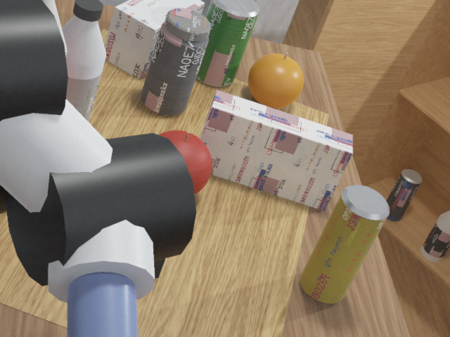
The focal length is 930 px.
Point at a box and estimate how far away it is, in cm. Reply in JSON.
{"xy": [275, 150], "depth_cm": 110.5}
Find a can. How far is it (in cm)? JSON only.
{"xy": [344, 243], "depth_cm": 96.3}
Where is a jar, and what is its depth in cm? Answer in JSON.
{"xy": [176, 62], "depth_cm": 115.0}
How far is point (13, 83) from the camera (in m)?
0.648
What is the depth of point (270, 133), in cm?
109.2
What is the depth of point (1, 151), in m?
0.670
